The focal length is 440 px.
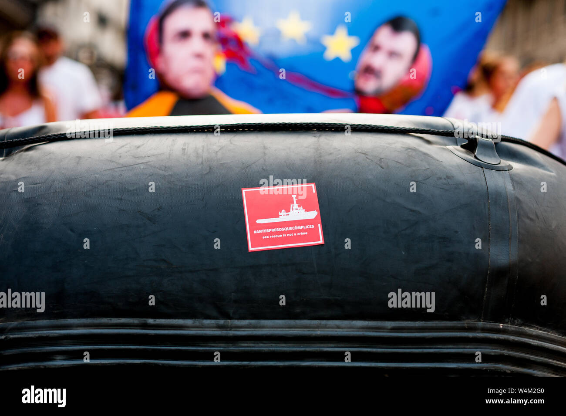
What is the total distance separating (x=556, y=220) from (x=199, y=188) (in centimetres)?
98

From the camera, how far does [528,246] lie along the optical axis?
3.80ft

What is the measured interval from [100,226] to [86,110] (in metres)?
2.64

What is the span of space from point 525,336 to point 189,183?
0.97 meters

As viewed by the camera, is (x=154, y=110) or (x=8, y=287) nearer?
(x=8, y=287)

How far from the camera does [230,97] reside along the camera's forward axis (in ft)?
11.2

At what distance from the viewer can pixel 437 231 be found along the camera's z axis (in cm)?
114

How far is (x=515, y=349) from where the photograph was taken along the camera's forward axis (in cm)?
115

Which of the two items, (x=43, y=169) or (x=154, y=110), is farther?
(x=154, y=110)

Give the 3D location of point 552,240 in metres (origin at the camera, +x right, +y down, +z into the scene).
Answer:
(0.73, 0.09, 1.19)

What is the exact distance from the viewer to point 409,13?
334 cm

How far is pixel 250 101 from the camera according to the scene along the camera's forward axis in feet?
11.3

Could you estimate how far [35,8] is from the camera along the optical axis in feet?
11.3

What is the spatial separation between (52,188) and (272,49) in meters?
2.57

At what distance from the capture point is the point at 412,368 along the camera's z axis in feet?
3.70

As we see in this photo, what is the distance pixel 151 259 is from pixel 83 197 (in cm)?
26

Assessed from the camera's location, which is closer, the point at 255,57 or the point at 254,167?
the point at 254,167

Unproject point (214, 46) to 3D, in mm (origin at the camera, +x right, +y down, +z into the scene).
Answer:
(-529, -1246, 3414)

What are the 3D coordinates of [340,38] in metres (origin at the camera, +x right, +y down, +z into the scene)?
(0.44, -1.29, 3.36)

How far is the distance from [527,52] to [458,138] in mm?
2863

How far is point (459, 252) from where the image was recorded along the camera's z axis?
1136mm
